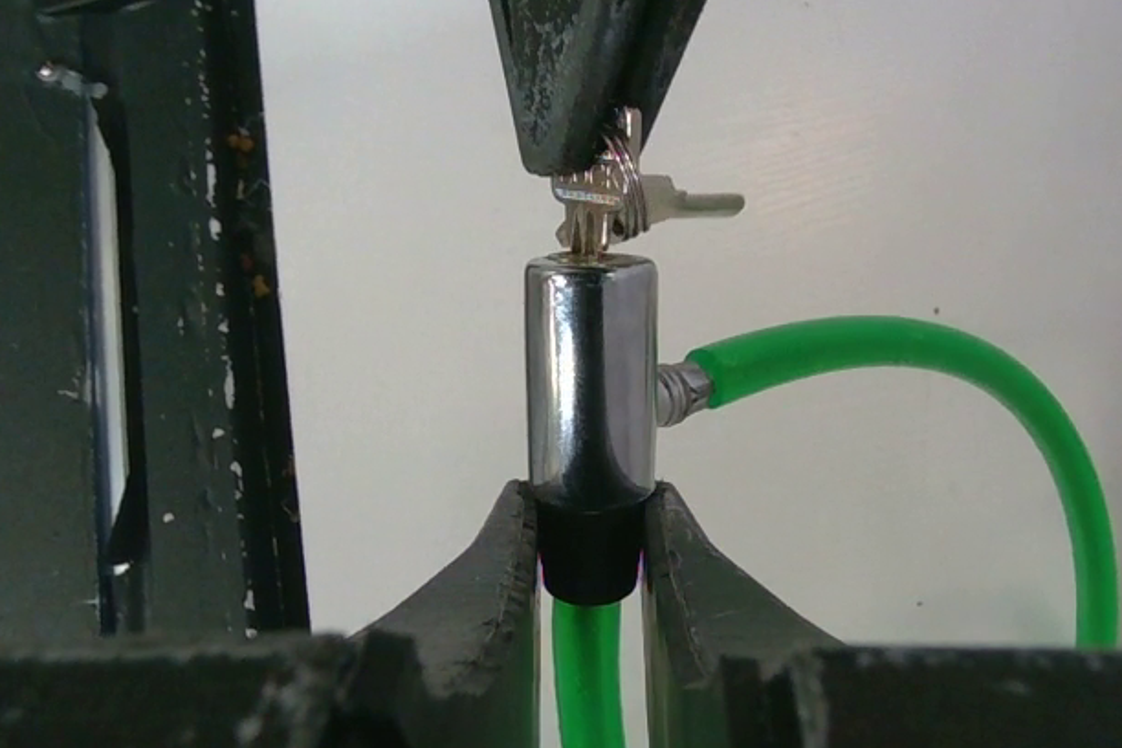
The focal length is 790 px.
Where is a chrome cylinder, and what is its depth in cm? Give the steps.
Location: (589, 294)
Edge pixels: (592, 259), (592, 512)
Span in pixels = 512 − 259 = 253 px
Physical span ≈ 3.9 cm
Depth = focal length × physical span / span in pixels = 790 × 3.9 / 253 = 12.2 cm
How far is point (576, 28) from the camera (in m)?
0.108
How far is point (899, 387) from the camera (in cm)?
30.2
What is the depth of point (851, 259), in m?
0.317
